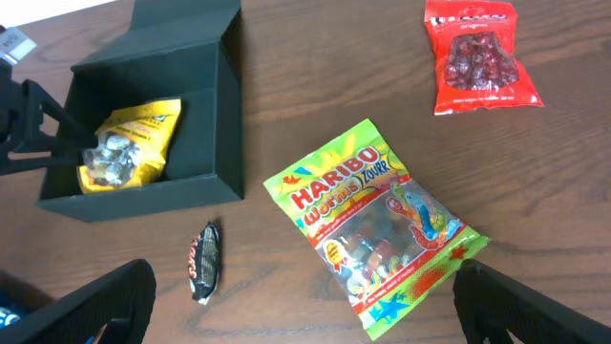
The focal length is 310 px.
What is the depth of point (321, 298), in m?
0.310
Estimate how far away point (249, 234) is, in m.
0.348
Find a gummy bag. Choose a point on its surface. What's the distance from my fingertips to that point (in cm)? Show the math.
Where the fingertips would meet: pixel (302, 284), depth: about 9.5 cm
Gummy bag: pixel (391, 243), depth: about 29.3 cm
Ahead = object depth - fingertip depth = 29.3 - 9.5 = 19.8 cm
Right of the fingertips: about 8.5 cm
Down from the fingertips: about 3.4 cm
Straight-line distance = sqrt(ahead^2 + right^2 + down^2) = sqrt(19.8^2 + 8.5^2 + 3.4^2) = 21.8 cm
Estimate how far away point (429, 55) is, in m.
0.411
